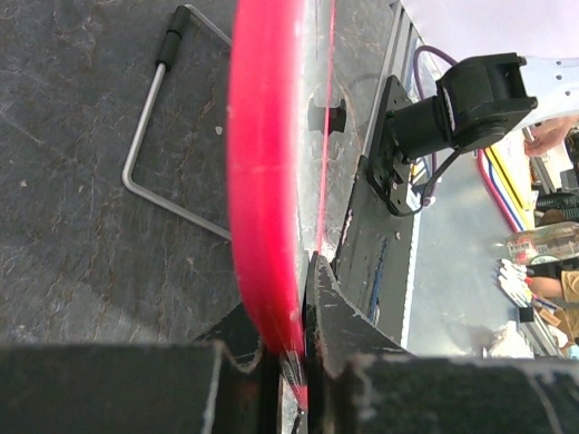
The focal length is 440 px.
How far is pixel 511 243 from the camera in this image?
82.4 centimetres

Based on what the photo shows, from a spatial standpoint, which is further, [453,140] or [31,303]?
[453,140]

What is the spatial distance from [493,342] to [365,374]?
664mm

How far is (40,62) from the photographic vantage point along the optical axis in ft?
0.725

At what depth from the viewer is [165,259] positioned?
0.250 meters

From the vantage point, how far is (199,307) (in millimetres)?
260

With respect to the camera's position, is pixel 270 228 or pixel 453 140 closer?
pixel 270 228

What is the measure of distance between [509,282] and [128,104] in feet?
2.342

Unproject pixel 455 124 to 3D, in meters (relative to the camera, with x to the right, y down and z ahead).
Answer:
(0.172, -0.096, 0.445)

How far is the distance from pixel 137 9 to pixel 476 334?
0.562m

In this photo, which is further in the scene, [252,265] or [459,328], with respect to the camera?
[459,328]

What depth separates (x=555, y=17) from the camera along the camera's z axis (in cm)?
67.1

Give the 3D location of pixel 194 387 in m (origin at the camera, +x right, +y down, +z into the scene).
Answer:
(-0.008, 0.014, 0.036)

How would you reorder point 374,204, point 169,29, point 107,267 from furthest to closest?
point 374,204 > point 169,29 > point 107,267

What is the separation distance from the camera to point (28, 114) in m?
0.210

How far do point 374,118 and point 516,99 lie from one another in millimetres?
156

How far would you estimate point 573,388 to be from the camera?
34mm

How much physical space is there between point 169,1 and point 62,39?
9.5 centimetres

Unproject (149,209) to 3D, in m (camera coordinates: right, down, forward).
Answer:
(-0.079, -0.004, 0.250)

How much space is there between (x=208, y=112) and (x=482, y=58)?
288 mm

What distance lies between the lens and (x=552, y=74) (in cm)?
42.4

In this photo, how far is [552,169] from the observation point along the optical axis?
1.365 meters

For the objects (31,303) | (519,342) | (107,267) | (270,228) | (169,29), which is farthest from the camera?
(519,342)
